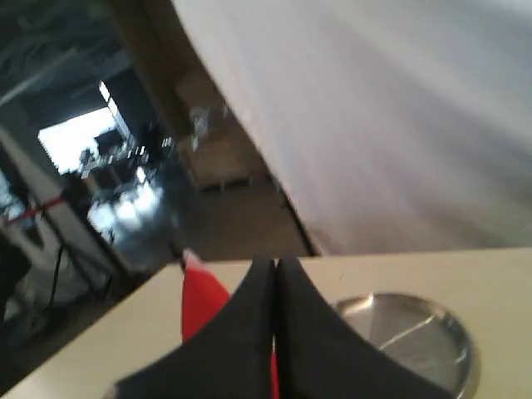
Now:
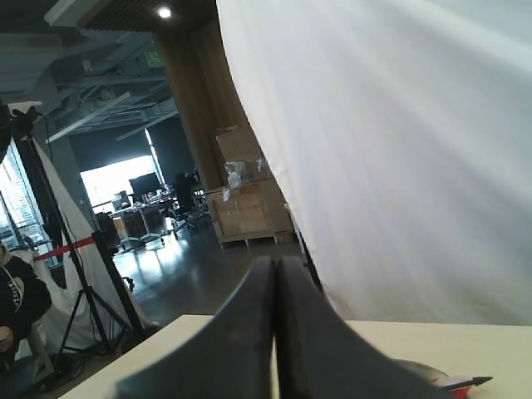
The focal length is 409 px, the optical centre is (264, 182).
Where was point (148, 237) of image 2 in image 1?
[121, 187]
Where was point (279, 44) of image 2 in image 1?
out of view
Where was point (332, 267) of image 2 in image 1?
[308, 202]
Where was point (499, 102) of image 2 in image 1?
[473, 18]
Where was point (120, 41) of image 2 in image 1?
out of view
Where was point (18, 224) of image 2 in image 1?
out of view
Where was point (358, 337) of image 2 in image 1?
on the gripper
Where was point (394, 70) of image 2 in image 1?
out of view
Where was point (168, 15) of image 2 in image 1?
out of view
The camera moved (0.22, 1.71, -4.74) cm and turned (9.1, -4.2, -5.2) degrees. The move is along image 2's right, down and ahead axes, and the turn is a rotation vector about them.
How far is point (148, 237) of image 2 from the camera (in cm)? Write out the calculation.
In image 1: (121, 187)
Lens distortion: small
Corrected for the turn = (121, 187) rotated by (-9.1, 4.2, 5.2) degrees = (150, 240)
Parallax in y = 240 - 237 = 3 px, too small to triangulate
Estimated depth: about 606.9 cm
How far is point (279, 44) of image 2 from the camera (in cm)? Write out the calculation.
In image 1: out of view, so can't triangulate
Estimated depth: about 124.1 cm
